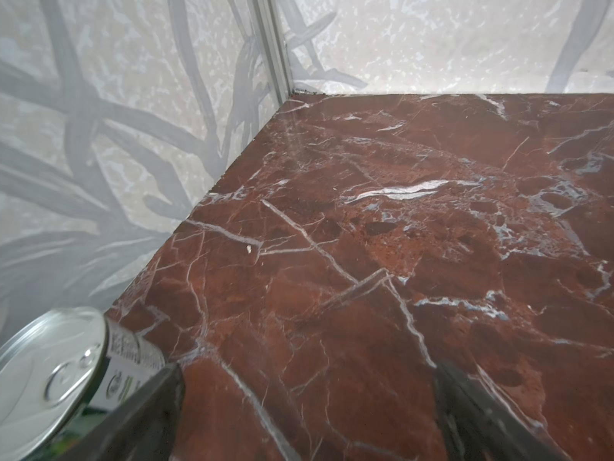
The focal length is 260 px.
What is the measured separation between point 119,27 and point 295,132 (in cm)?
20.6

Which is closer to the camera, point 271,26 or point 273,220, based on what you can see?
point 273,220

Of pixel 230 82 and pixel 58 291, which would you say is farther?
pixel 230 82

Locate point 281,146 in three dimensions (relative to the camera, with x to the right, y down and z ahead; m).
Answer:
(-0.033, -0.105, 0.344)

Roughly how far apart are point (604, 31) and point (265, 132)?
0.40 meters

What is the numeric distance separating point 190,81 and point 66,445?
335 millimetres

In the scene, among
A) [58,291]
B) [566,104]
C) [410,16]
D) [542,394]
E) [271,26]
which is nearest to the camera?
[542,394]

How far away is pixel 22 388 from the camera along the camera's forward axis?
0.13 metres

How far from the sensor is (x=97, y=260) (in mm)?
263

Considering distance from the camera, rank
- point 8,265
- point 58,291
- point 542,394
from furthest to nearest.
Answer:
point 58,291, point 8,265, point 542,394

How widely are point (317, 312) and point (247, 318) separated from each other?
5.5 cm

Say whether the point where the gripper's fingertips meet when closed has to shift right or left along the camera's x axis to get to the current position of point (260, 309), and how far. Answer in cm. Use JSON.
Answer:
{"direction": "left", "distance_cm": 3.7}

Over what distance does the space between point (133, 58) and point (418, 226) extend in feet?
1.04

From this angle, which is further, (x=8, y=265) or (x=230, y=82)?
(x=230, y=82)

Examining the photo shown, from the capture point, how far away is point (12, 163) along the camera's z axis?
0.659 feet

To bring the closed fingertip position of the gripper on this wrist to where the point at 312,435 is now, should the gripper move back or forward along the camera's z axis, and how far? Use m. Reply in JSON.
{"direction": "forward", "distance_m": 0.052}

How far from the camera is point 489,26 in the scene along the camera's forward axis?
31.4 centimetres

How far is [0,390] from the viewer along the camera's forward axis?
0.14m

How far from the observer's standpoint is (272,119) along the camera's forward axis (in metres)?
0.40

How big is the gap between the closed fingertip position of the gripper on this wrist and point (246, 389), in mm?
96

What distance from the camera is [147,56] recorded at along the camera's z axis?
27.2 cm

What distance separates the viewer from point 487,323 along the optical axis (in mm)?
166

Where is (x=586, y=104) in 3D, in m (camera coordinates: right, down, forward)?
(0.301, -0.127, 0.276)

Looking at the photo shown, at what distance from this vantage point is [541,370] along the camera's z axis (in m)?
0.15

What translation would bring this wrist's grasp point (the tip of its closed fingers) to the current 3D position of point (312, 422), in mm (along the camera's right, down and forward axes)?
(3, 55, 56)

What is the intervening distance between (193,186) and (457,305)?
12.81 inches

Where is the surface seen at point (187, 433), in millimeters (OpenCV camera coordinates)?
(-74, 118, 161)
